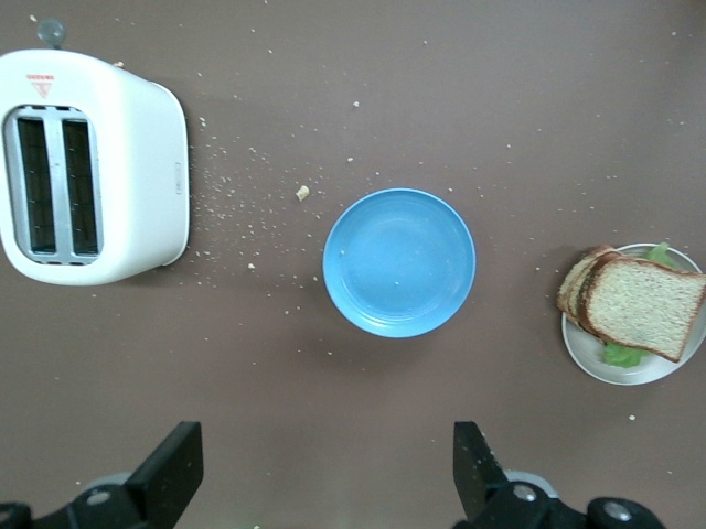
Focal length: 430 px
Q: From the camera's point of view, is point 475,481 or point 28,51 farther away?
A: Point 28,51
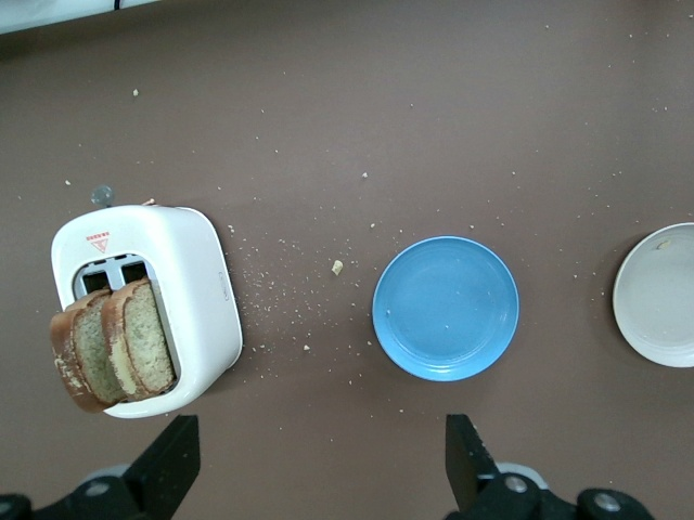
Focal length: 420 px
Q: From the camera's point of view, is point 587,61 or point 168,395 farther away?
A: Point 587,61
